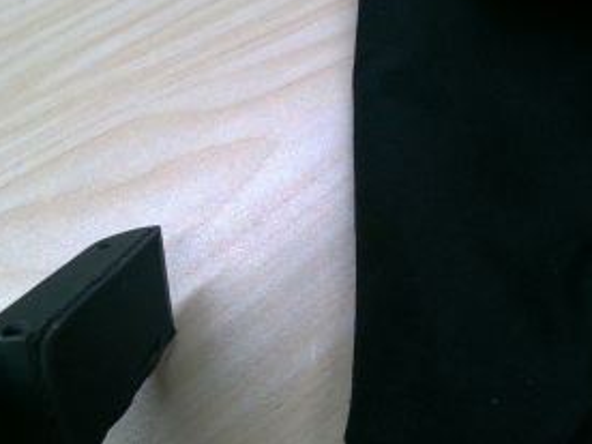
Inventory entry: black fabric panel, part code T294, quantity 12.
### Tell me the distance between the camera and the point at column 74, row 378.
~6.5 cm

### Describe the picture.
A black gripper finger reaches in from the lower left over a pale wood-grain surface, with a large piece of black fabric covering the right side.

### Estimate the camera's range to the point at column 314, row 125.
~12.6 cm

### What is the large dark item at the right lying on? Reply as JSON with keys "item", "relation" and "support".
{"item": "black fabric", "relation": "on", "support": "wooden surface"}

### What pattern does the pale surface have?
Wavy wood grain

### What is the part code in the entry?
The part code is T294.

